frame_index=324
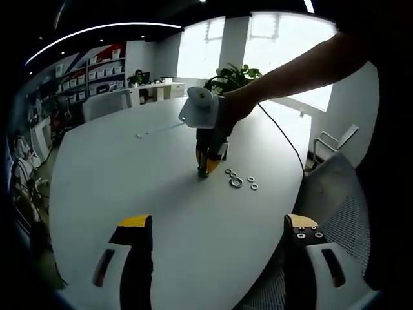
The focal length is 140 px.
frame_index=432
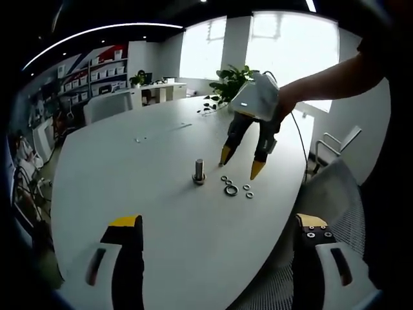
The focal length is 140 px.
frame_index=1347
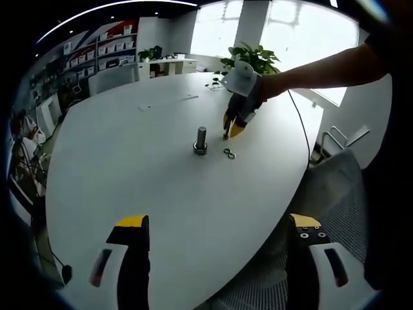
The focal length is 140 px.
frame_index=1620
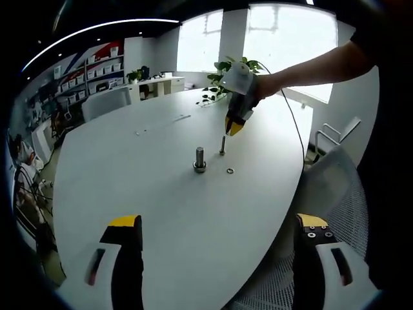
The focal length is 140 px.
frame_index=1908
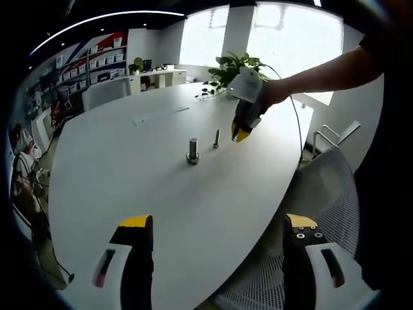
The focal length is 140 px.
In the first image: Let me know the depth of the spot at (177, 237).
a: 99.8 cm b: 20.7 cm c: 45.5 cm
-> b
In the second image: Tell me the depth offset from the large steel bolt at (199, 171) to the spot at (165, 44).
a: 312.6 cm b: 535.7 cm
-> a
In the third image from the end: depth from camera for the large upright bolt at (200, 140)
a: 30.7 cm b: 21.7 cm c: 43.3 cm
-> a
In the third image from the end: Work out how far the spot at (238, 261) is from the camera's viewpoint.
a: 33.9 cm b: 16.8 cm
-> b
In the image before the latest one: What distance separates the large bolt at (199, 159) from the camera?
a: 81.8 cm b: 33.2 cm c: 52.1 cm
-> b
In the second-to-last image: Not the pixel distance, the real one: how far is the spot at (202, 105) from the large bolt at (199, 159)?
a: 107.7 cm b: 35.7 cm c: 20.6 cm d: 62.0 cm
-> d
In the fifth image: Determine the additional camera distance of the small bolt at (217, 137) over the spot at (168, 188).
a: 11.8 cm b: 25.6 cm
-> a
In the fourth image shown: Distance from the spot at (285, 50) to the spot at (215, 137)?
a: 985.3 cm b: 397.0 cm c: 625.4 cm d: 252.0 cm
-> d
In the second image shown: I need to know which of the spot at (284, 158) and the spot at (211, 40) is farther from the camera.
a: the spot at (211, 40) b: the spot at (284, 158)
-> a
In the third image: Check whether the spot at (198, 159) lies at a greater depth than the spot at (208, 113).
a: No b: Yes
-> a
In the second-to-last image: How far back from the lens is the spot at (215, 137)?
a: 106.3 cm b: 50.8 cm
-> b
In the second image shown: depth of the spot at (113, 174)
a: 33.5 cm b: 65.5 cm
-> a
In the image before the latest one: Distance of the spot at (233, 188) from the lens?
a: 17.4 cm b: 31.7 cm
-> b
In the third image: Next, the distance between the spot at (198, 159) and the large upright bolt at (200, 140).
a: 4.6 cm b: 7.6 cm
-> a
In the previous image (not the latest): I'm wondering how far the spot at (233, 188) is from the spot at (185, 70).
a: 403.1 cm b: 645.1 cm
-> a
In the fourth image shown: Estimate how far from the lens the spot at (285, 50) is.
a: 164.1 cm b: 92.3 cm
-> a
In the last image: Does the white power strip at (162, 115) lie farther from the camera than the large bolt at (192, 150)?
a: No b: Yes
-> b
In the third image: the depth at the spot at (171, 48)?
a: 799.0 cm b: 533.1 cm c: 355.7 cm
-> c
